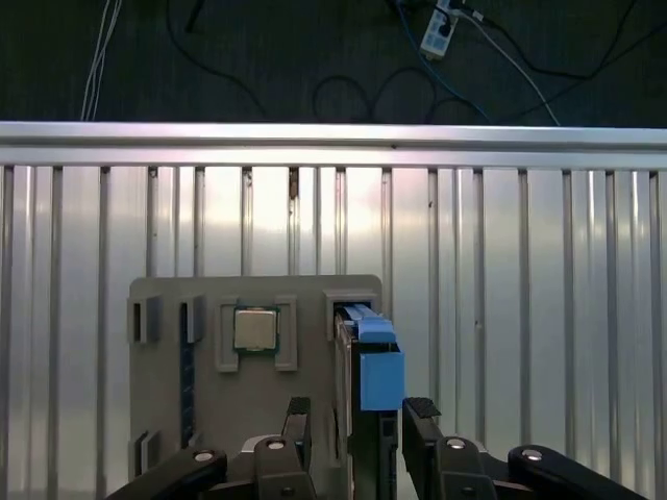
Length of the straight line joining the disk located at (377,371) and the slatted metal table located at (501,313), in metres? 0.206 meters
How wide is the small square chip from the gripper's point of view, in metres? 0.033 meters
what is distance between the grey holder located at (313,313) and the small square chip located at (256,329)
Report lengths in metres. 0.047 meters
